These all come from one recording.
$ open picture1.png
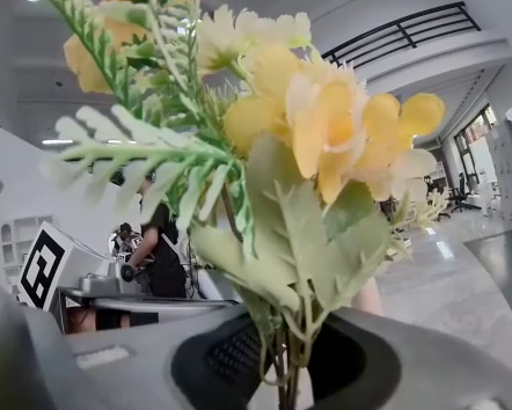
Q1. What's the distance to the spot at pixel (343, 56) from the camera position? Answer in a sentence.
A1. It's about 232.3 centimeters away.

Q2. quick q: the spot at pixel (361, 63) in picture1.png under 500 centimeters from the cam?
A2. Yes.

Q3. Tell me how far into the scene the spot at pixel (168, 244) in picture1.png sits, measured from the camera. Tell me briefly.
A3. Estimated at 116.1 centimeters.

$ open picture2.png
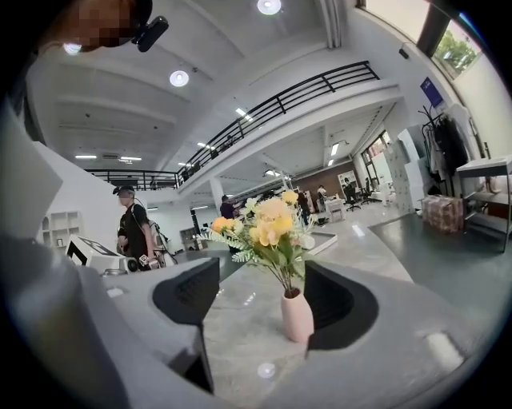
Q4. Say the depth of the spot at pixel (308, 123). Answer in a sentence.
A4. It's about 217.8 centimeters away.

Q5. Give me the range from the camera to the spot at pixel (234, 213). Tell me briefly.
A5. 302.3 centimeters.

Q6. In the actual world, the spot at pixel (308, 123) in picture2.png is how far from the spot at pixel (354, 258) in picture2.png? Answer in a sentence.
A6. That's roughly 270.2 centimeters.

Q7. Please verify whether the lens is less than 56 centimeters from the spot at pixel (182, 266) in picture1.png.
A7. No.

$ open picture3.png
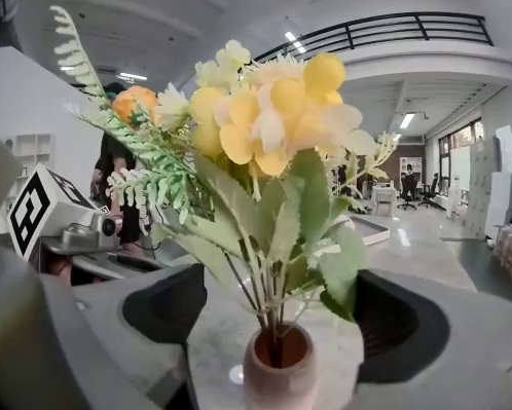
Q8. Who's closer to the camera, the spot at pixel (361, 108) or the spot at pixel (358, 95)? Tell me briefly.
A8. The spot at pixel (358, 95), I think.

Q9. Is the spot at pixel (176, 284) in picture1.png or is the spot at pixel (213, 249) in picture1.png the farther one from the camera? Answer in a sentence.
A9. The spot at pixel (176, 284) in picture1.png is the farther one.

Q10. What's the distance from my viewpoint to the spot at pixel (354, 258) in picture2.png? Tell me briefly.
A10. Depth: 36.7 centimeters.

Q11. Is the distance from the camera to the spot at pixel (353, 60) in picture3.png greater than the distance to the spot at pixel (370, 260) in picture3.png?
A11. Yes.

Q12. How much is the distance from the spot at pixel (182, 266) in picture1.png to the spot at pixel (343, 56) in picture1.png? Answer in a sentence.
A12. It's about 380.0 centimeters.

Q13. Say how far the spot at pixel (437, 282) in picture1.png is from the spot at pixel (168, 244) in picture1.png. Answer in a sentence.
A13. They're about 137.8 centimeters apart.

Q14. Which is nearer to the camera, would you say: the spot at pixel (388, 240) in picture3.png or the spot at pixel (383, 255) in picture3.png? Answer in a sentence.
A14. The spot at pixel (383, 255) in picture3.png is closer to the camera.

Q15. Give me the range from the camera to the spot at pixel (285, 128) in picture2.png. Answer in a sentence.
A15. Its depth is about 242.0 centimeters.

